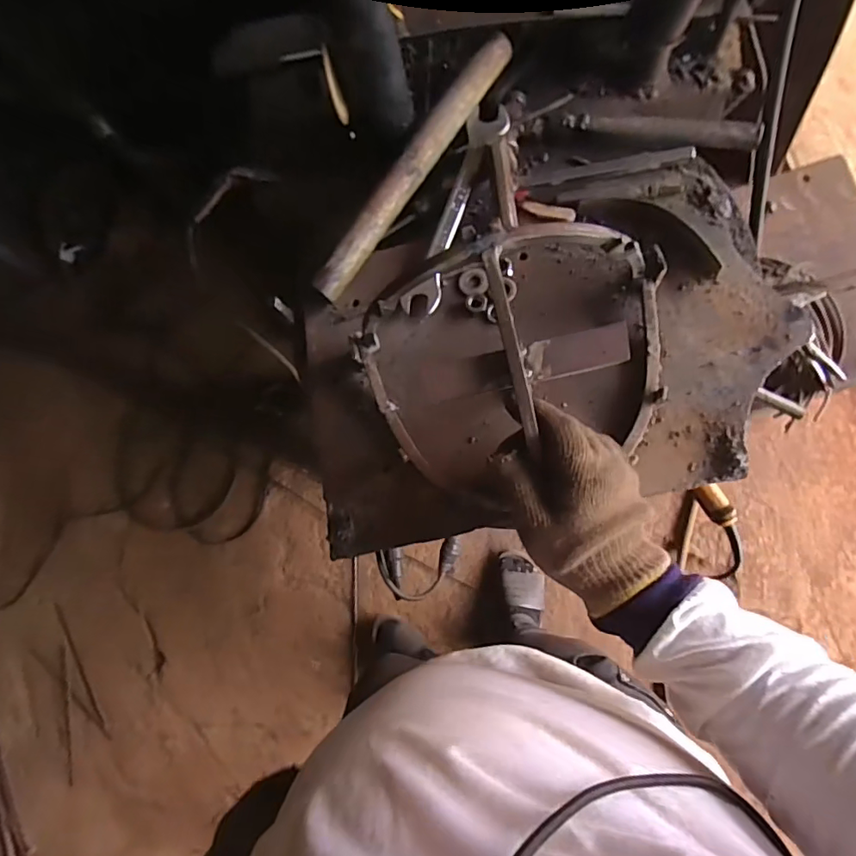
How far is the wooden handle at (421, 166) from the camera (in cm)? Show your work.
Edge pixels: (506, 35), (321, 295)
Physical size ~ 30.0 cm
Apparent size = sqrt((506 - 321)**2 + (295 - 35)**2) = 319 px
Focal length ~ 520 px
Distance from the camera = focal length * physical size / apparent size = 520 * 30.0 / 319 = 48.9 cm
